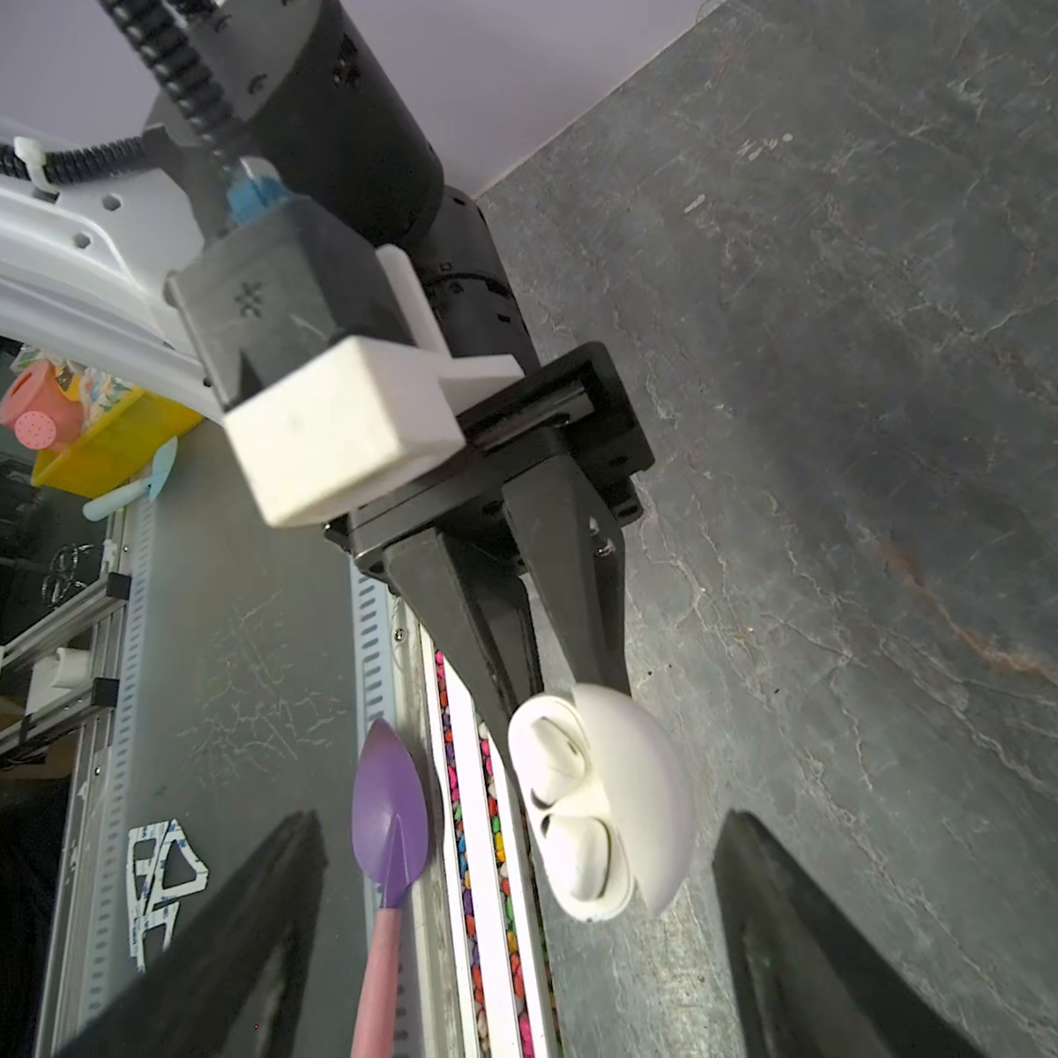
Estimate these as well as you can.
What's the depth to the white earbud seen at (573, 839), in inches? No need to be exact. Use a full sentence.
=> The distance between the lens and the white earbud seen at (573, 839) is 5 in.
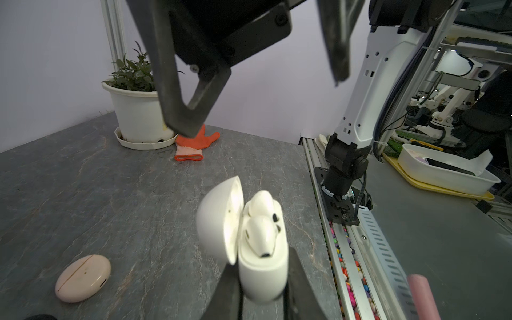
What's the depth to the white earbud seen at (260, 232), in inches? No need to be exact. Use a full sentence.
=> The distance between the lens and the white earbud seen at (260, 232) is 3 in.
